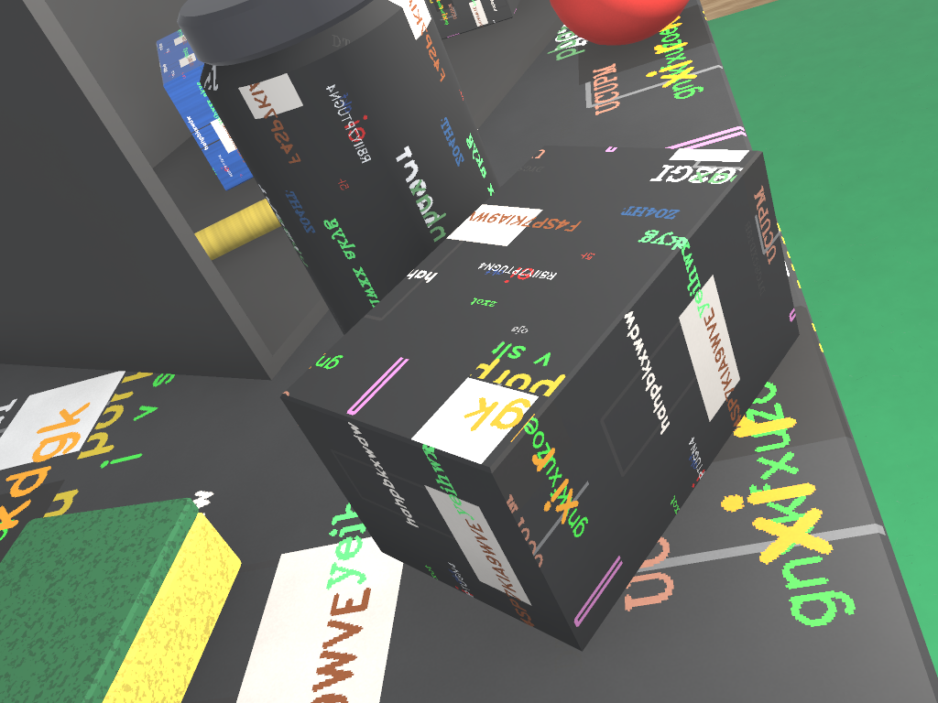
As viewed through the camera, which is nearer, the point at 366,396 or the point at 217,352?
the point at 366,396

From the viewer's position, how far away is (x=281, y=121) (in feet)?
0.85

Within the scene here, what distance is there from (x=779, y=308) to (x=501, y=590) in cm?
11.8

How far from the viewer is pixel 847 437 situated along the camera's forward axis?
0.811 ft

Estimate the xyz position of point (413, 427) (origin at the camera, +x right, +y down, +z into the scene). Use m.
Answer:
(-0.013, 0.017, 0.208)

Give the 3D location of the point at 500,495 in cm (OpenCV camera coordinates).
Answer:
(0.7, 3.0, 19.3)

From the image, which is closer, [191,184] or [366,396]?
[366,396]

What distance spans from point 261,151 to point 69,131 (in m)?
0.10

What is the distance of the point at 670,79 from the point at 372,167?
9.65 inches

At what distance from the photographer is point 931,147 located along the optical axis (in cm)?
192.3

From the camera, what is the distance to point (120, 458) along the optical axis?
374 mm

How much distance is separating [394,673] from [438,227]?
0.13 meters

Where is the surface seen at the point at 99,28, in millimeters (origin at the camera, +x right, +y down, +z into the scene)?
(-244, -213, 604)

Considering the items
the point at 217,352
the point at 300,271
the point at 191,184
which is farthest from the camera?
the point at 191,184

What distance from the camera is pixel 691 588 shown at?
0.23m

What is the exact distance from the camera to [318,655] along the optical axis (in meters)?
0.26

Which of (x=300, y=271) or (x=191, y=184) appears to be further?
(x=191, y=184)

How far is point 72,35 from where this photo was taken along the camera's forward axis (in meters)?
0.59

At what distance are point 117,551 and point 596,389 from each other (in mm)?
154

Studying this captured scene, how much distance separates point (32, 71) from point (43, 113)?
17 mm

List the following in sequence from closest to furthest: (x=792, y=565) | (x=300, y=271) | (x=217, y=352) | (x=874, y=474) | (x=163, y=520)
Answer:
(x=792, y=565)
(x=163, y=520)
(x=217, y=352)
(x=300, y=271)
(x=874, y=474)

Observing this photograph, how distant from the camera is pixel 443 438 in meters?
0.20

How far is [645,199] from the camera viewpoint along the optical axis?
24.8cm
